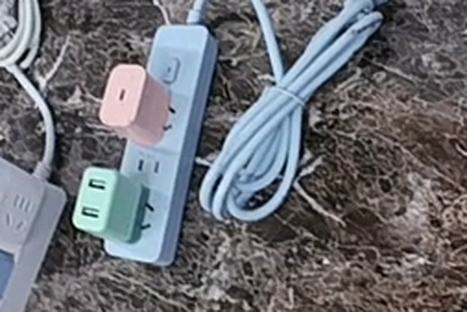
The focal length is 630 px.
Does the pink plug located at x=139, y=102 exceed the width that fits between gripper fingers opened to 7.7 cm?

Nope.

With respect to the pink plug located at x=139, y=102, what is the relative position of the green plug located at x=109, y=202 along the camera's left/right, up/down and forward/back axes?

Left: 1.3 cm, down: 5.9 cm and back: 2.9 cm.

